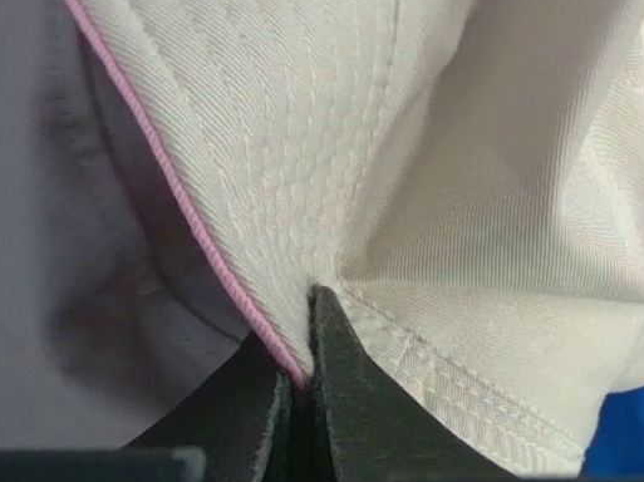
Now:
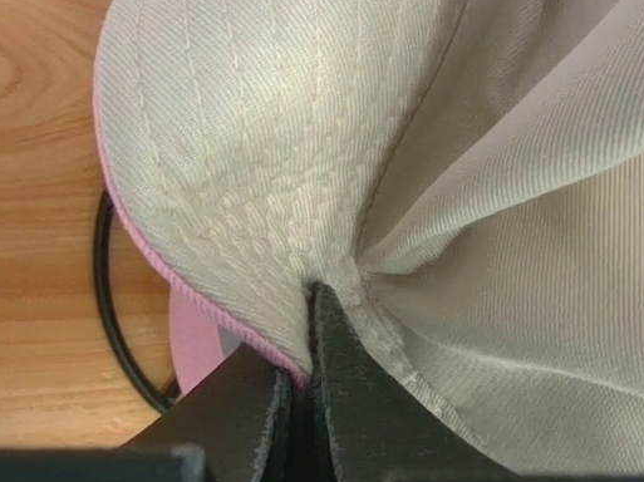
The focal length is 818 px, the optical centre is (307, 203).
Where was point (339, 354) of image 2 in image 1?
on the gripper
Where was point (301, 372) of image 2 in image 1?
on the gripper
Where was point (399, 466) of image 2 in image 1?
on the gripper
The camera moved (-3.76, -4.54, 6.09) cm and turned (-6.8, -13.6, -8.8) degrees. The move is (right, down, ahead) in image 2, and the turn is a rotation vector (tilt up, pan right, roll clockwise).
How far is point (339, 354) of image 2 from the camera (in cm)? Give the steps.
In image 1: it moves with the camera, so can't triangulate
Depth ~ 10.8 cm
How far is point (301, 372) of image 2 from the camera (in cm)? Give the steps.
In image 1: it moves with the camera, so can't triangulate
Depth ~ 10.2 cm
